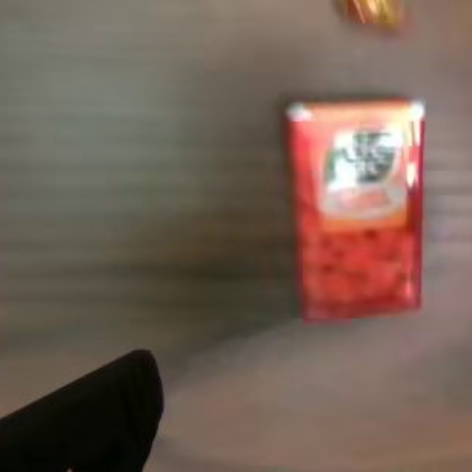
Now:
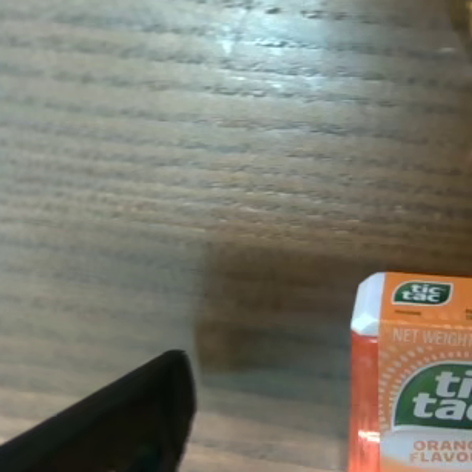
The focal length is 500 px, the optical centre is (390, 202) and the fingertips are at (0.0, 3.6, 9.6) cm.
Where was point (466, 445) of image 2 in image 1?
[372, 194]
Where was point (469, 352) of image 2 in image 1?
[360, 123]
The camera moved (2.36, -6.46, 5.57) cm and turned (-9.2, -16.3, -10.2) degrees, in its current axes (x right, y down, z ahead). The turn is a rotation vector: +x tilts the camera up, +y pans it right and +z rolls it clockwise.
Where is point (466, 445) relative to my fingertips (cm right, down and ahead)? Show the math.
Match in image 1: (372, 194)
Lens distortion: small
Corrected for the turn = (372, 194) rotated by (9.2, 16.3, 10.2) degrees = (527, 121)
Parallax in y = 121 - 445 = -324 px
Pixels from centre = 121 - 202 = -81 px
Depth = (focal length · move down - pixels from centre · move ahead) / parallax = (500 · (-6.46) - (-81) · 5.57) / (-324) = (-3230 - (-451.17)) / (-324) = -2778.83 / (-324) = 8.6 cm
Right of the camera = (x - centre x) · depth / focal length = (466 - 390) · 8.6 / 500 = 1.3 cm
Down from the camera = (y - centre y) · depth / focal length = (445 - 202) · 8.6 / 500 = 4.2 cm
From the fingertips = (right, down, depth) - fingertips = (1.3, 4.2, 8.6) - (0.0, 3.6, 9.6) = (1.3, 0.6, -1.0) cm
Between the fingers? yes
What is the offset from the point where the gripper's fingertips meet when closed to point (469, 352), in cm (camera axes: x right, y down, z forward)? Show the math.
Match in image 1: (360, 123)
Lens distortion: small
Corrected for the turn = (360, 123) rotated by (9.2, 16.3, 10.2) degrees = (529, 43)
Parallax in y = 43 - 352 = -309 px
Pixels from centre = 43 - 202 = -159 px
Depth = (focal length · move down - pixels from centre · move ahead) / parallax = (500 · (-6.46) - (-159) · 5.57) / (-309) = (-3230 - (-885.63)) / (-309) = -2344.37 / (-309) = 7.6 cm
Right of the camera = (x - centre x) · depth / focal length = (469 - 390) · 7.6 / 500 = 1.2 cm
Down from the camera = (y - centre y) · depth / focal length = (352 - 202) · 7.6 / 500 = 2.3 cm
From the fingertips = (right, down, depth) - fingertips = (1.2, 2.3, 7.6) - (0.0, 3.6, 9.6) = (1.2, -1.3, -2.0) cm
Between the fingers? no
